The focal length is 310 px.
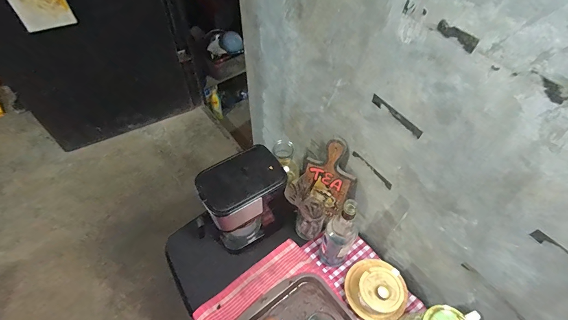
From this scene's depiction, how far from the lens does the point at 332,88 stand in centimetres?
71.8

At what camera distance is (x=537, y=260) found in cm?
49.2

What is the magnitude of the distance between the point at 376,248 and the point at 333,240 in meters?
0.14

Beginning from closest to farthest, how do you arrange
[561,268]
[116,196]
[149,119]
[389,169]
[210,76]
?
[561,268]
[389,169]
[116,196]
[149,119]
[210,76]

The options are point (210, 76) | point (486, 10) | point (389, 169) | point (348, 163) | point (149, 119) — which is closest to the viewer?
point (486, 10)

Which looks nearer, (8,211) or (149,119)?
(8,211)

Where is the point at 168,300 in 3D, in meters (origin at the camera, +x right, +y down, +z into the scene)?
(-0.533, 0.646, 1.436)

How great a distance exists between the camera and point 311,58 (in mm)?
738

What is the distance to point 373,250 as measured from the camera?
90.3 centimetres

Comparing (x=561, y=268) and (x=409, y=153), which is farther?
(x=409, y=153)

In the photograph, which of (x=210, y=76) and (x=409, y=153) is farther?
(x=210, y=76)

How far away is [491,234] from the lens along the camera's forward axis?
1.791 feet

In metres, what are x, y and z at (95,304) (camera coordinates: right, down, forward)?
(-0.855, 0.654, 1.410)

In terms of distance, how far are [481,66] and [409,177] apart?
0.907ft

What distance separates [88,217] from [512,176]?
189.2 centimetres

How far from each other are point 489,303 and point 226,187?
1.977 feet

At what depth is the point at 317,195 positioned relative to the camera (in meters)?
0.89

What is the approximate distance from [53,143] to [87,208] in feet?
1.64

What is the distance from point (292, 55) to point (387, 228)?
50.6 cm

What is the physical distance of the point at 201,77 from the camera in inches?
101.27

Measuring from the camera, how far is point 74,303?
141.2 cm

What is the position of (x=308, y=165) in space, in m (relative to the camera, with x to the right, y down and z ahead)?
(0.068, 0.015, 0.855)

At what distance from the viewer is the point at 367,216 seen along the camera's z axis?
0.87 meters
